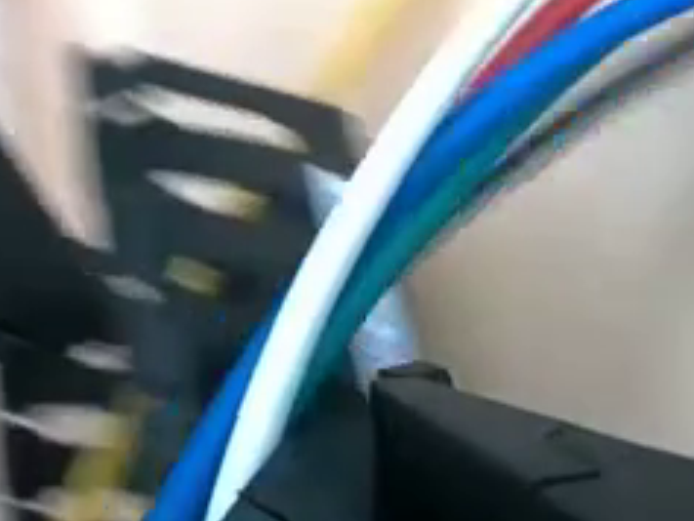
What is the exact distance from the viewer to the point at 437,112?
0.343 feet

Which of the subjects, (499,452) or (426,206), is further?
(426,206)

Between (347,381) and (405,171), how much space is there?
0.024 metres

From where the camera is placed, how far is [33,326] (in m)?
0.154

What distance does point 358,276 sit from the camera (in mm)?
105

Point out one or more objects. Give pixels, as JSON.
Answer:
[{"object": "cables", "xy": [569, 36]}]

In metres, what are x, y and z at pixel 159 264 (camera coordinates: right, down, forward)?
(-0.030, 0.001, 0.147)

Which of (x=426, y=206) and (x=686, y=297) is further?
(x=686, y=297)

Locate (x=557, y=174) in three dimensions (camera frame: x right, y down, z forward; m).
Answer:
(0.034, -0.014, 0.158)

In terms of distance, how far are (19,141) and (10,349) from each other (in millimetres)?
107

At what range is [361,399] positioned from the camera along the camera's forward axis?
100mm

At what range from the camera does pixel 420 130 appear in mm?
103

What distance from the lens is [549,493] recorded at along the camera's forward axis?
0.066 meters

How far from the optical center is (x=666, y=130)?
0.490ft

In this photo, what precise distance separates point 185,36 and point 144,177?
7.8 centimetres

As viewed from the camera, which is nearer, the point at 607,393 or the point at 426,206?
the point at 426,206

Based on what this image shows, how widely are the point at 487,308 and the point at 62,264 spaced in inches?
2.79

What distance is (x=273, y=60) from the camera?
0.201 m
